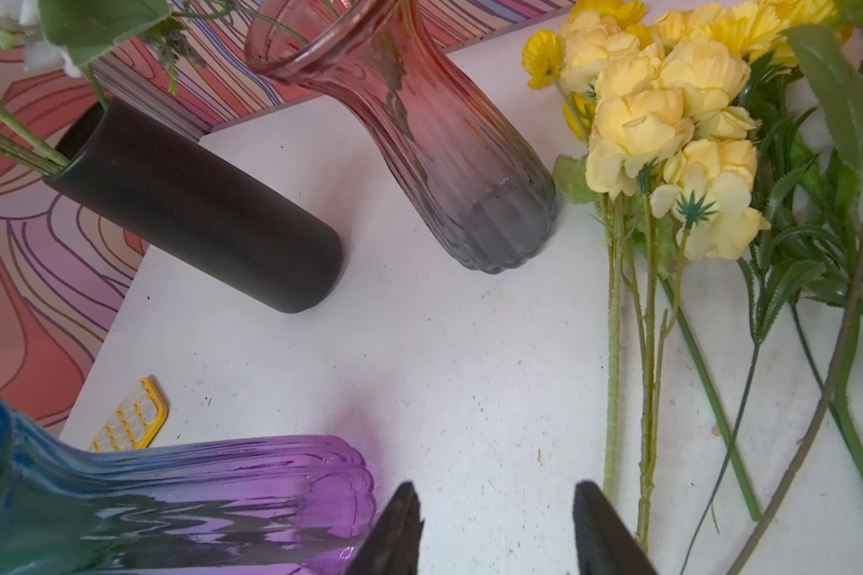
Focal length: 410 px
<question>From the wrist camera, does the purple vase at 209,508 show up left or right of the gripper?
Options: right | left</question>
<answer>left</answer>
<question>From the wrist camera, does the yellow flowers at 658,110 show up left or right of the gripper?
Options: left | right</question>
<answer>right</answer>
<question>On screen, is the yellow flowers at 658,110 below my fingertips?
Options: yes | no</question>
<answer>no</answer>
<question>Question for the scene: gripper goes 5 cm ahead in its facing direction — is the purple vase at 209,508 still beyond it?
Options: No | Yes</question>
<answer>Yes</answer>
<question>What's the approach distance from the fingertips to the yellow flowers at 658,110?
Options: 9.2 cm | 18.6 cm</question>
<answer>18.6 cm</answer>
